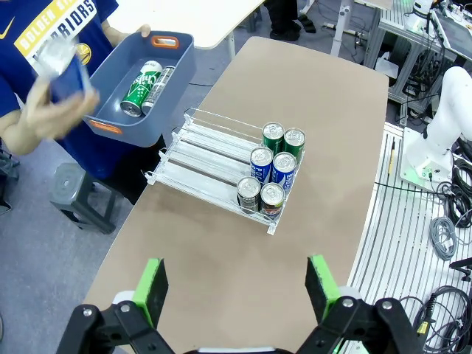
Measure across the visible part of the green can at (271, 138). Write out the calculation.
Actual span ≈ 4.7 cm
Edges: (262, 138), (282, 138)
Span in pixels = 282 - 262 = 20 px
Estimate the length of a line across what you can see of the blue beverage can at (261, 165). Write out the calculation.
Actual span ≈ 4.4 cm
Edges: (251, 165), (271, 165)
Span in pixels = 271 - 251 = 20 px
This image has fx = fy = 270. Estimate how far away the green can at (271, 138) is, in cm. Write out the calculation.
Distance = focal length * actual span / span in pixels = 270 * 4.7 / 20 = 63.5 cm
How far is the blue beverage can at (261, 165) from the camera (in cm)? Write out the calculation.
Distance = focal length * actual span / span in pixels = 270 * 4.4 / 20 = 59.4 cm
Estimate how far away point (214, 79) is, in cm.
218.0
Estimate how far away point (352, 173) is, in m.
0.705
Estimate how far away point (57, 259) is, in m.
1.509
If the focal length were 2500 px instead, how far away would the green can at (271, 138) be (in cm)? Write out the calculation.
Distance = focal length * actual span / span in pixels = 2500 * 4.7 / 20 = 587.5 cm
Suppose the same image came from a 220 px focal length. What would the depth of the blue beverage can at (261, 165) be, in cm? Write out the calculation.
Distance = focal length * actual span / span in pixels = 220 * 4.4 / 20 = 48.4 cm
